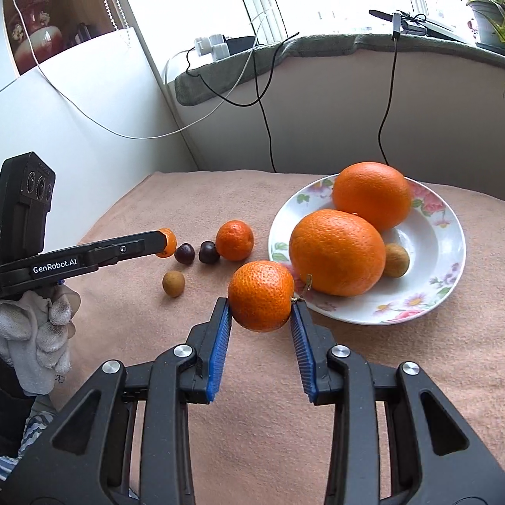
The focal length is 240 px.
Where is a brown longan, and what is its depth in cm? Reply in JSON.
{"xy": [173, 284], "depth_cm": 23.4}
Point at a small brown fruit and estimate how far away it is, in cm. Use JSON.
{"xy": [397, 260], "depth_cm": 16.4}
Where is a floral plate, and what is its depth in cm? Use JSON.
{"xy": [443, 249], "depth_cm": 15.9}
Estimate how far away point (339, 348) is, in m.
0.078
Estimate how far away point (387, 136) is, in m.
0.344
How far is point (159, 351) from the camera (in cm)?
19.6
